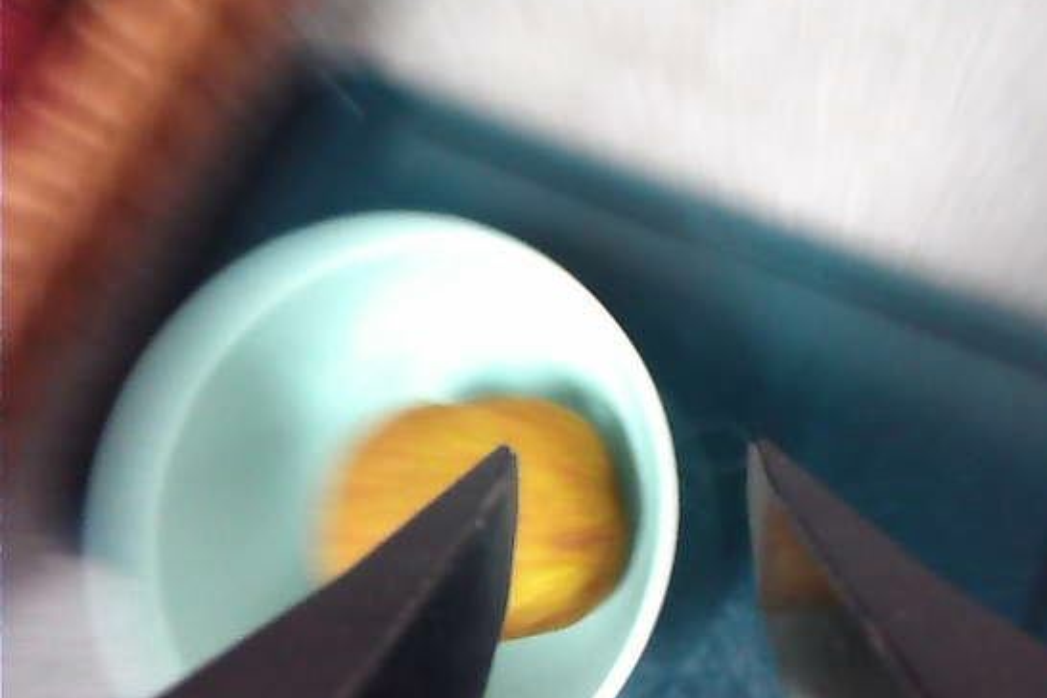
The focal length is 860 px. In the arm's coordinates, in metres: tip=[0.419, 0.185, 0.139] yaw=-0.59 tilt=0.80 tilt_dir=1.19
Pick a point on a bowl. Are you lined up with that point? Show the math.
Bowl: at (232, 365)
Where the gripper would land, going straight down: (681, 516)
Offset right in the picture ≈ -0.101 m
Offset up in the picture ≈ 0.034 m
Picture right, in the arm's axes = (cos(yaw), sin(yaw)) = (cos(-0.59), sin(-0.59)) = (0.831, -0.556)
Picture up, in the arm's axes = (-sin(yaw), cos(yaw)) = (0.556, 0.831)
Move = offset right × picture right + offset up × picture up = -0.101 × (0.831, -0.556) + 0.034 × (0.556, 0.831) = (-0.065, 0.084) m
Target = tip + move = (0.419, 0.185) + (-0.065, 0.084) = (0.354, 0.269) m
Length of the move = √((-0.065)² + 0.084²) = 0.106 m
Lined up (within 0.02 m)? 0.106 ≥ 0.02, so no
